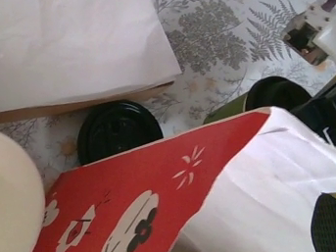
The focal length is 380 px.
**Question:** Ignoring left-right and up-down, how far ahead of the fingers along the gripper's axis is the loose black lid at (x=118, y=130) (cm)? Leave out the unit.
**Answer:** 25.0

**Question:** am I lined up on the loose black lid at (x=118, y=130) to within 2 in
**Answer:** No.

